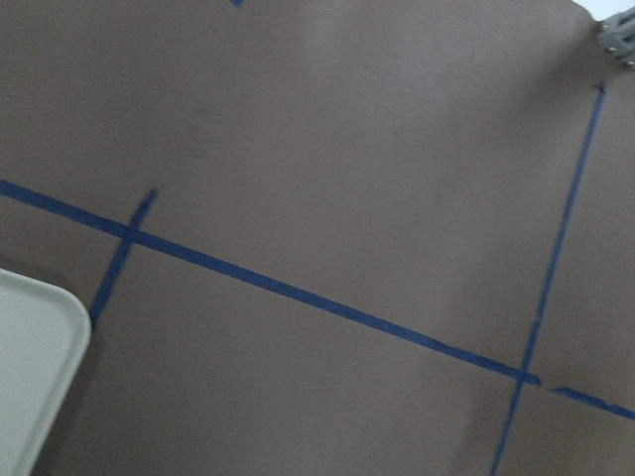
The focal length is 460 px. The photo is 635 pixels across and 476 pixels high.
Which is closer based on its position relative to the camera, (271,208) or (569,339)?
(271,208)

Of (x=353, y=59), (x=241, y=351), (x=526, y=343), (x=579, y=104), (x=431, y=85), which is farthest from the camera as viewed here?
(x=579, y=104)

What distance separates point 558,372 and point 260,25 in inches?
17.78

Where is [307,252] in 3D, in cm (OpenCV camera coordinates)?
(-0.9, 1.0, 39.5)

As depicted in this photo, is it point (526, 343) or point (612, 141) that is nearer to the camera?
point (526, 343)

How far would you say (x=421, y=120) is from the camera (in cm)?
43.8

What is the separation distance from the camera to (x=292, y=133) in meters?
0.394

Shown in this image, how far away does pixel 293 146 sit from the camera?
0.394 m

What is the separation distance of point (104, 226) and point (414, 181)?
26.8 cm

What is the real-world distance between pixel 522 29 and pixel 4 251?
516 mm

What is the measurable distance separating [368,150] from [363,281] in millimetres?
118

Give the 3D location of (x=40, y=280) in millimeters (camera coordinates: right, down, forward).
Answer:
(-197, 28, 326)

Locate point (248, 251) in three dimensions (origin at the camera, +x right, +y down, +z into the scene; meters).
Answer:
(-0.057, 0.009, 0.378)

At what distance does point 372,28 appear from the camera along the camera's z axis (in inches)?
16.64

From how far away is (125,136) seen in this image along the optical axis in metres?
0.348

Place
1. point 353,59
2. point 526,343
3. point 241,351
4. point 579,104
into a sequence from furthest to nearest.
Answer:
1. point 579,104
2. point 526,343
3. point 353,59
4. point 241,351

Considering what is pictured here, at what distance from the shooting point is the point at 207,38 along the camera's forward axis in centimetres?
37.2

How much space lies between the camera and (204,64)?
1.215 ft

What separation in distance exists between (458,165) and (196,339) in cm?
29.1

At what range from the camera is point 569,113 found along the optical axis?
0.502 meters

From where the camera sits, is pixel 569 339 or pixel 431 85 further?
pixel 569 339

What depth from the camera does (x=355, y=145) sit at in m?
0.414

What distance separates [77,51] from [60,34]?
1.6cm
